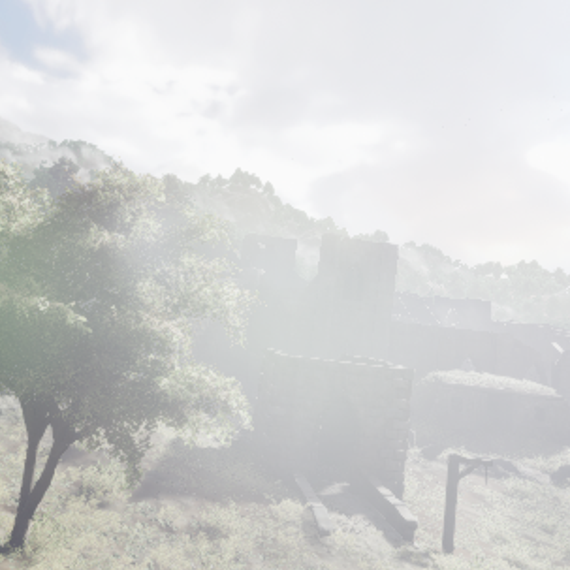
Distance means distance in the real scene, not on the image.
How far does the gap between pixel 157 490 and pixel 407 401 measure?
11.2 metres

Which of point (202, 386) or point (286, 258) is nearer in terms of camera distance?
point (202, 386)

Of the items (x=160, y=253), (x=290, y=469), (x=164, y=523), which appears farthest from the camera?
(x=290, y=469)

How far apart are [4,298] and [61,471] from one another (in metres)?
11.1

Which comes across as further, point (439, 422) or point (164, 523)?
point (439, 422)

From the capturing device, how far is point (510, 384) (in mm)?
41179

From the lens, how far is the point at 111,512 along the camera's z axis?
61.0ft

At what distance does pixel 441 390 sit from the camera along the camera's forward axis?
130ft

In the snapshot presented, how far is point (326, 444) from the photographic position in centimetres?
3144

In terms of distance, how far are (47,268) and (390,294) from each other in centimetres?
3578

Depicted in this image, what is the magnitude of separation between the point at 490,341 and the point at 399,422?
997 inches

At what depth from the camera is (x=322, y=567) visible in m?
17.9

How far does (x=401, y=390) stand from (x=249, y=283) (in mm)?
21181

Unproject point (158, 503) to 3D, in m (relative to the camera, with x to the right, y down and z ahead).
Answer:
(-4.10, 6.98, 20.00)

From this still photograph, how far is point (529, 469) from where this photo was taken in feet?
113

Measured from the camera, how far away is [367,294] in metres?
47.6

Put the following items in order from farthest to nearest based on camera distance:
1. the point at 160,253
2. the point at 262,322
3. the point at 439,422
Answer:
the point at 262,322 > the point at 439,422 > the point at 160,253

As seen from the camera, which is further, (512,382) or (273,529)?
(512,382)

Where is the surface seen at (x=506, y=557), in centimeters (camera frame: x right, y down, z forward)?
(820, 1005, 2372)

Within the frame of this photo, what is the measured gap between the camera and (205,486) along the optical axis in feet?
69.9

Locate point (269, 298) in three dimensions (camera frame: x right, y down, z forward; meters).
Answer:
(-1.21, 0.92, 46.32)

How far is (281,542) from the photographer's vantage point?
61.2ft

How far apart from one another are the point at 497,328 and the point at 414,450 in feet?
148
